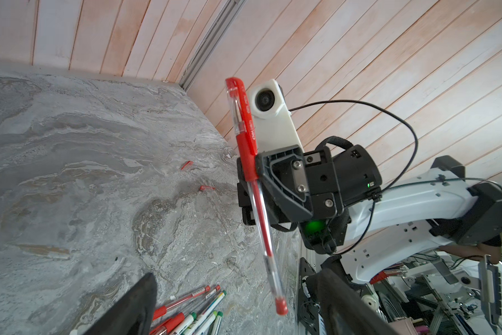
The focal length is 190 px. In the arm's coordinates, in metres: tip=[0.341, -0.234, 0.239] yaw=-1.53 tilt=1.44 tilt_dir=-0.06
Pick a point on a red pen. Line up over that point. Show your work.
Red pen: at (161, 311)
Going straight down, the gripper lands: below the image
Offset right in the image ≈ 0.045 m
Offset up in the image ≈ 0.054 m
Image right, in the arm's axes = (cos(yaw), sin(yaw)) = (cos(-1.53), sin(-1.53)) = (0.041, -0.999)
Image up, in the arm's axes = (-sin(yaw), cos(yaw)) = (0.999, 0.041)
Move = offset right × image right + offset up × image up = 0.045 × (0.041, -0.999) + 0.054 × (0.999, 0.041) = (0.056, -0.043) m
Goal = tip + move = (0.341, -0.234) + (0.056, -0.043) = (0.397, -0.277) m
Length of the move = √(0.056² + (-0.043)²) = 0.071 m
Lined up before moving (within 0.02 m)? 0.071 ≥ 0.02, so no
